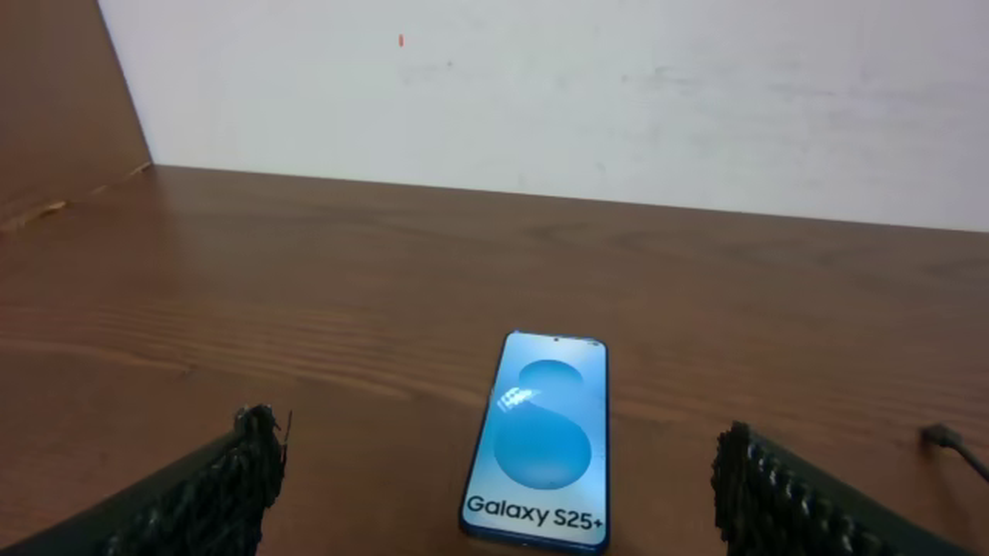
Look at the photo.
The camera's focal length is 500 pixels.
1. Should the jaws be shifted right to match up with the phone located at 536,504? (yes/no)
yes
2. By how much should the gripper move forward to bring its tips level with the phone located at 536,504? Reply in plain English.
The forward distance from the fingertips along the gripper's pointing direction to the phone located at 536,504 is 0.105 m.
